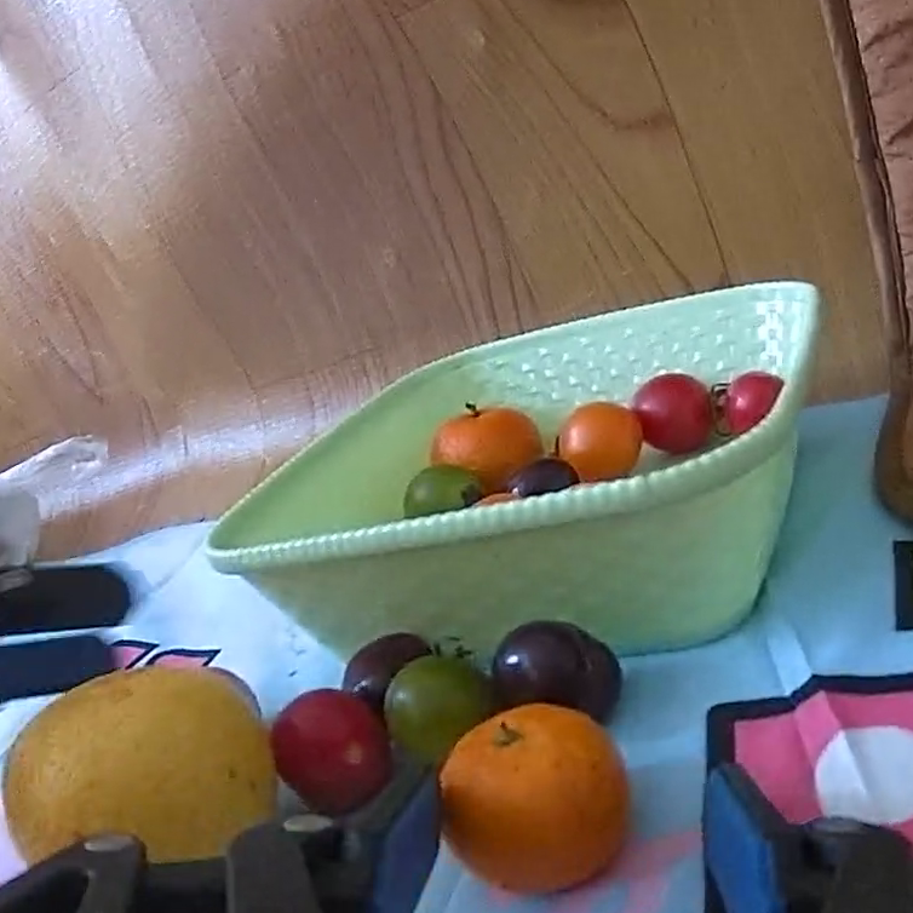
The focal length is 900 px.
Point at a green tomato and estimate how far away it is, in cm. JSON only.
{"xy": [437, 705], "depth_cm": 20.0}
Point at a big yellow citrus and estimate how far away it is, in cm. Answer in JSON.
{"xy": [141, 763], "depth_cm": 16.0}
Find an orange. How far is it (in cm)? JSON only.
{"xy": [534, 796], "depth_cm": 15.4}
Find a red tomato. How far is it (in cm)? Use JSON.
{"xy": [333, 747], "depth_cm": 19.7}
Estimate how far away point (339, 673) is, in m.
0.267
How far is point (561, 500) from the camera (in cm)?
18.7
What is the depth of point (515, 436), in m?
0.321
